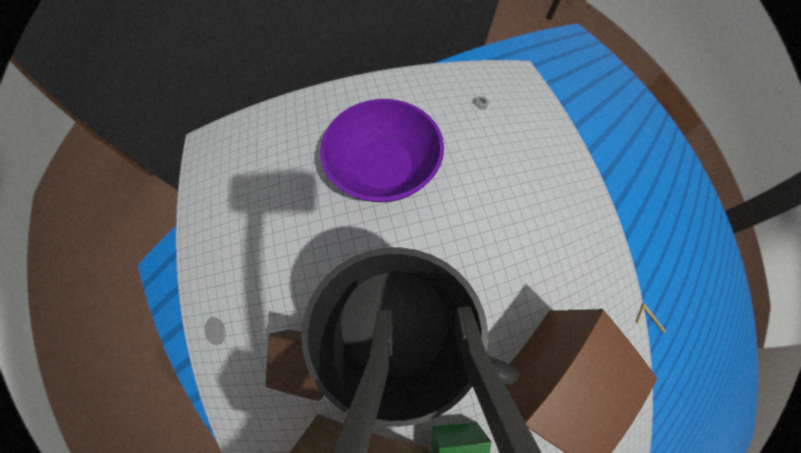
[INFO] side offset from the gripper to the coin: left by 16.8 centimeters
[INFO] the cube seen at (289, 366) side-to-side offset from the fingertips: left by 8.0 centimeters
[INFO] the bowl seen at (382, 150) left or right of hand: left
